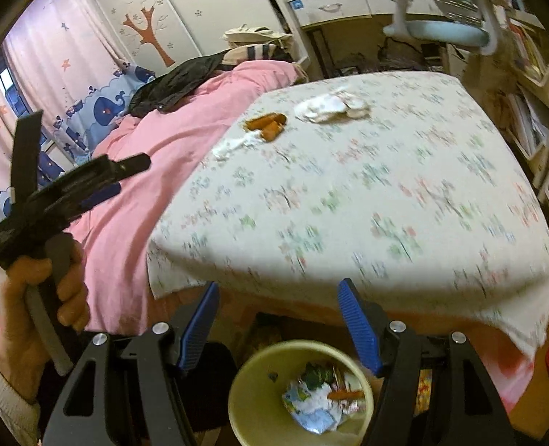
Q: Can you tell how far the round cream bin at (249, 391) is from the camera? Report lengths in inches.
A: Measured from the camera, the round cream bin at (249, 391) is 11.6 inches away.
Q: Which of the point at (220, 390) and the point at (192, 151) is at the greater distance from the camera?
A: Of the point at (220, 390) and the point at (192, 151), the one farther from the camera is the point at (192, 151).
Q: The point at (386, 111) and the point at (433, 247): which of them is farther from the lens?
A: Checking the point at (386, 111) against the point at (433, 247), the farther from the camera turns out to be the point at (386, 111).
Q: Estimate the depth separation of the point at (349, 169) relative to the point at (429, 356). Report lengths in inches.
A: The depth offset of the point at (349, 169) relative to the point at (429, 356) is 6.9 inches.
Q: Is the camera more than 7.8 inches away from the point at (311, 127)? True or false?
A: True.
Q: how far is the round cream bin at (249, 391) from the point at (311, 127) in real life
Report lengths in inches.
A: The point at (311, 127) and the round cream bin at (249, 391) are 17.5 inches apart.
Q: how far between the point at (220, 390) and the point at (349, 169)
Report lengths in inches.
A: From the point at (220, 390) to the point at (349, 169) it is 15.9 inches.
